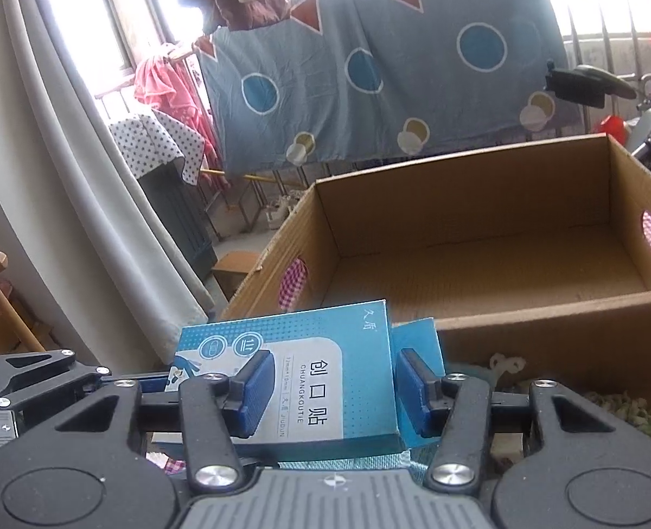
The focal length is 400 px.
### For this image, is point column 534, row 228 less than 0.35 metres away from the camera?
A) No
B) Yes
A) No

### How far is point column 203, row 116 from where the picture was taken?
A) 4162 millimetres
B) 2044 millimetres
B) 2044 millimetres

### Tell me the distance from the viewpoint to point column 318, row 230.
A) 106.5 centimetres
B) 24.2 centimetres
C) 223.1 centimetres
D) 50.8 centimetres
D) 50.8 centimetres

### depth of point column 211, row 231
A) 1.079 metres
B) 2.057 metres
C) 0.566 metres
B) 2.057 metres

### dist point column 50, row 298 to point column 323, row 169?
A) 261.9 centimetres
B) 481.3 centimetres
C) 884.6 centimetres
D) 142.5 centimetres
D) 142.5 centimetres

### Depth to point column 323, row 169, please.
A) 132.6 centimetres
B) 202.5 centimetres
B) 202.5 centimetres

